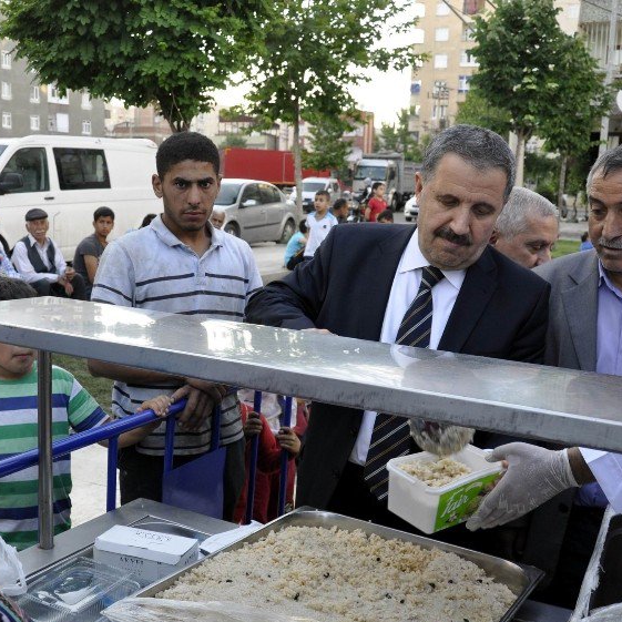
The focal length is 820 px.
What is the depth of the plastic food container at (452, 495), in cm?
179.8
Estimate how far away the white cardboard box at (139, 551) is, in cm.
201.0
